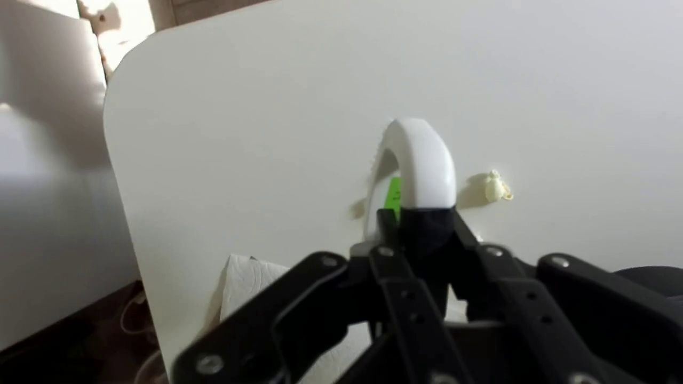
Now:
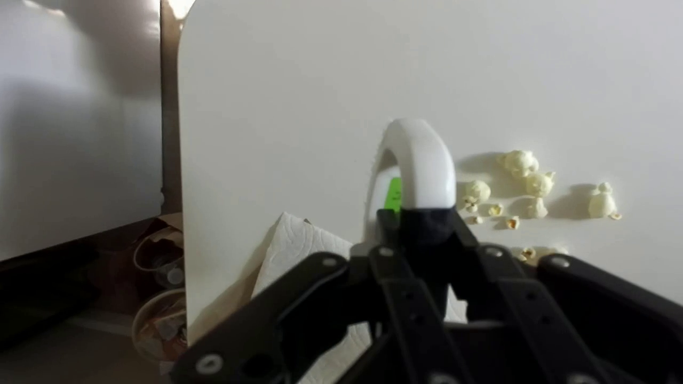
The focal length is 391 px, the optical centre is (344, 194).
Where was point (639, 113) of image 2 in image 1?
[500, 108]
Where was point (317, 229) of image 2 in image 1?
[264, 263]
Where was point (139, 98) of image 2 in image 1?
[99, 167]
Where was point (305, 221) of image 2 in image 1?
[251, 258]
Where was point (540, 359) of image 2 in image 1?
on the gripper
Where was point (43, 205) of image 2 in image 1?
[24, 292]
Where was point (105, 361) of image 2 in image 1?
out of view
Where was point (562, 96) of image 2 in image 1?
[436, 106]
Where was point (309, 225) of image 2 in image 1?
[256, 261]
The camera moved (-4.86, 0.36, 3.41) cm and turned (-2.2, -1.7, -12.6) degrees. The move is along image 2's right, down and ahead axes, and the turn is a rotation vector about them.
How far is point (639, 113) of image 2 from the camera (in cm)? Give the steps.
Same point in image 1: (500, 108)
Lens distortion: small
With the camera's turn undone = (500, 108) rotated by (2.2, 1.7, 12.6) degrees = (532, 129)
Disparity in x = 532 - 639 = -107 px
Pixels from centre = 532 - 344 = 188 px
Depth = (focal length * move right - pixels from centre * move ahead) / disparity = (391 * (-4.86) - 188 * 3.41) / (-107) = (-1900.26 - 641.08) / (-107) = -2541.34 / (-107) = 23.8 cm
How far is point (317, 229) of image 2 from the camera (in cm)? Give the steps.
Same point in image 1: (264, 263)
Lens distortion: small
With the camera's turn undone = (264, 263) rotated by (2.2, 1.7, 12.6) degrees = (265, 230)
Disparity in x = 265 - 317 = -52 px
Pixels from centre = 265 - 344 = -79 px
Depth = (focal length * move right - pixels from centre * move ahead) / disparity = (391 * (-4.86) - (-79) * 3.41) / (-52) = (-1900.26 - (-269.39)) / (-52) = -1630.87 / (-52) = 31.4 cm
